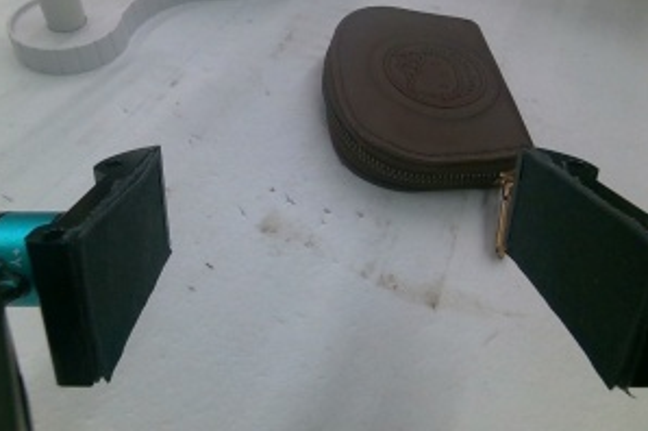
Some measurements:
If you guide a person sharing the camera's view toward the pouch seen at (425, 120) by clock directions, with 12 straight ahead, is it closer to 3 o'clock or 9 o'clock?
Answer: 3 o'clock.
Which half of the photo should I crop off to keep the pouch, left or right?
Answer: Left.
